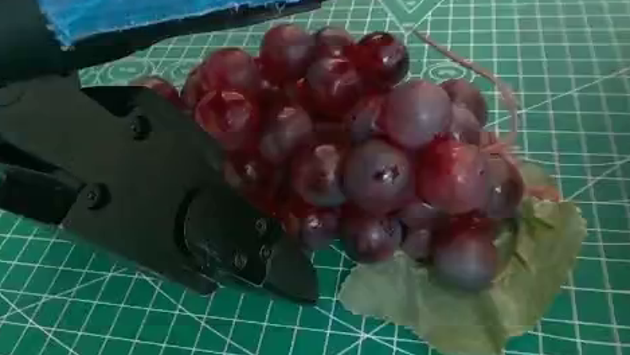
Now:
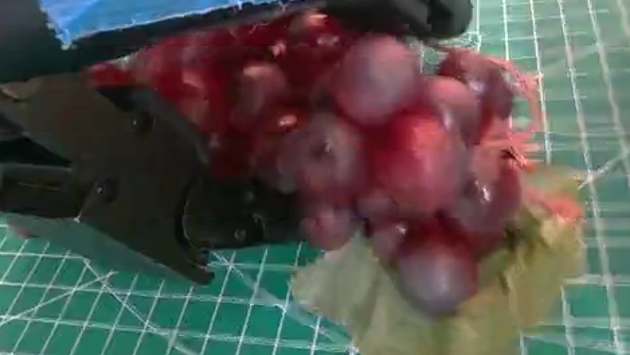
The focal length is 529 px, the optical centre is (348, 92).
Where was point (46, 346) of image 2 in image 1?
[86, 322]
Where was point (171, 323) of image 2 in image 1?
[200, 310]
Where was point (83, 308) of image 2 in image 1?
[119, 292]
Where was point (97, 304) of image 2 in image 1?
[132, 288]
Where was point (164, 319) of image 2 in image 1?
[194, 306]
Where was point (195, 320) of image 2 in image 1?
[223, 306]
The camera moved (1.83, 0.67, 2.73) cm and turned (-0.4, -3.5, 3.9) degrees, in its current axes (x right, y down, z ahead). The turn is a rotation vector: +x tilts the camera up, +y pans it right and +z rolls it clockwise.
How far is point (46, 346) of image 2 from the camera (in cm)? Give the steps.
Match in image 1: (86, 322)
Lens distortion: small
Without the rotation = (86, 322) rotated by (0.4, 3.5, -3.9) degrees = (141, 327)
Shift in x = 141 - 46 = 95 px
Pixels from centre = 141 - 348 = -207 px
Depth = (focal length · move right - pixels from centre · move ahead) / shift = (529 · 1.83 - (-207) · 2.73) / 95 = (968.07 - (-565.11)) / 95 = 1533.18 / 95 = 16.1 cm
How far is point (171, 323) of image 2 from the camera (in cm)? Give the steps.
Match in image 1: (200, 310)
Lens distortion: small
Without the rotation = (200, 310) rotated by (0.4, 3.5, -3.9) degrees = (249, 311)
Shift in x = 249 - 171 = 78 px
Pixels from centre = 249 - 348 = -99 px
Depth = (focal length · move right - pixels from centre · move ahead) / shift = (529 · 1.83 - (-99) · 2.73) / 78 = (968.07 - (-270.27)) / 78 = 1238.34 / 78 = 15.9 cm
